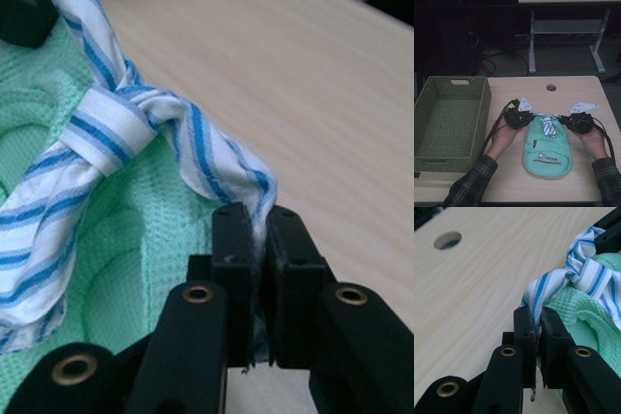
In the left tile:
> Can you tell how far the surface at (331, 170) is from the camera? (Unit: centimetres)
Roughly 22.4 centimetres from the viewpoint.
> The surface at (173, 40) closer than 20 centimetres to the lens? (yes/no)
No.
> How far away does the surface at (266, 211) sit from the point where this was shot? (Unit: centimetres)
Looks like 9.5 centimetres.
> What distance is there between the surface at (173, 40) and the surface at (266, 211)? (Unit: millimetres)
Around 240 millimetres.
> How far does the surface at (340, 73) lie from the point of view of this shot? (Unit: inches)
11.2 inches from the camera.
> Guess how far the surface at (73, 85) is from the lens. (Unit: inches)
It's roughly 3.8 inches from the lens.
